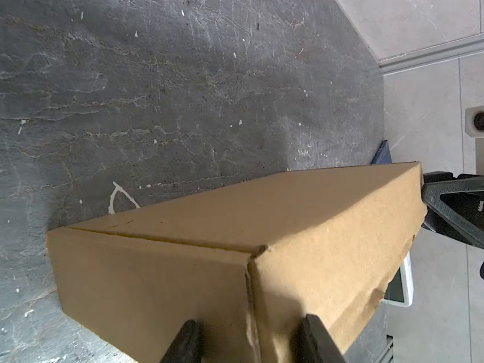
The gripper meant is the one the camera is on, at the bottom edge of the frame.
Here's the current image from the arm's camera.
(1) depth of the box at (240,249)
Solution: Its depth is about 3.4 inches.
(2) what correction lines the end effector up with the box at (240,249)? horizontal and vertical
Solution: That's 0.1 inches to the left and 1.2 inches up.
